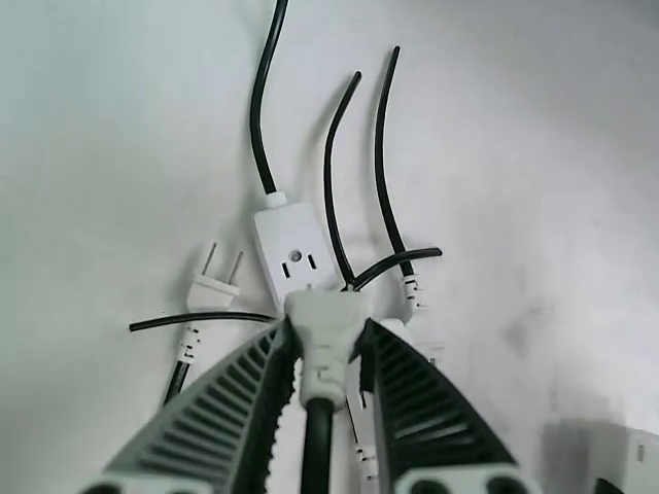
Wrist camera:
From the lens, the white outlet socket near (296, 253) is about 0.208 m away.
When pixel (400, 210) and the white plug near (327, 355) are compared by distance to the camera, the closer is the white plug near (327, 355).
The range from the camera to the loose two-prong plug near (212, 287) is 0.202 m.
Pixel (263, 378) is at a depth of 0.103 m.
